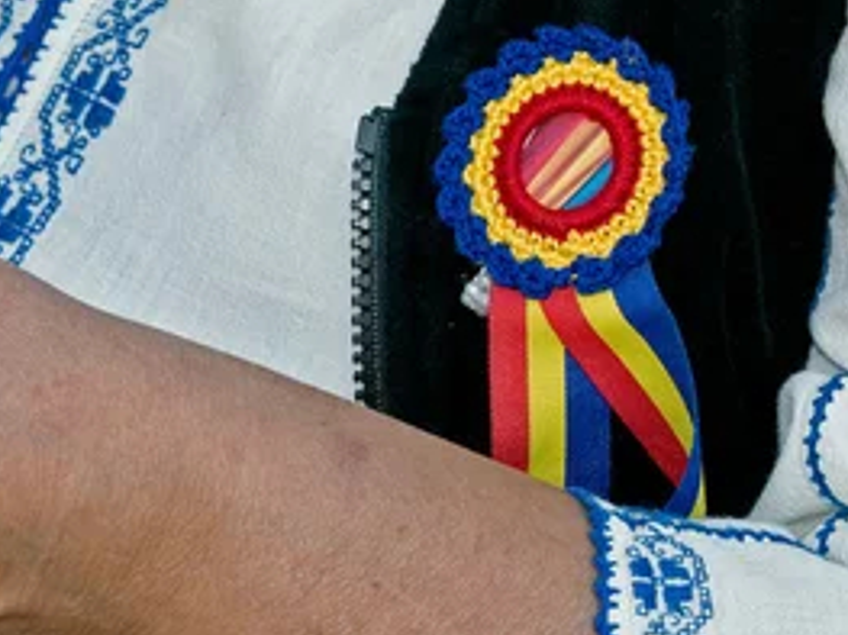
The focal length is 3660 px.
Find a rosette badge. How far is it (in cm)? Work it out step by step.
Pixel: (578, 256)
Opposite edges: (546, 30), (604, 494)
Size in pixels = sqrt((604 - 546)^2 + (494 - 30)^2) = 468 px
Actual size ≈ 8.7 cm
Distance = focal length * actual size / size in pixels = 3660 * 8.7 / 468 = 68.0 cm
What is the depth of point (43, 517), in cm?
61.7
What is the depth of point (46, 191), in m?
0.70
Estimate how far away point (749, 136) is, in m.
0.68
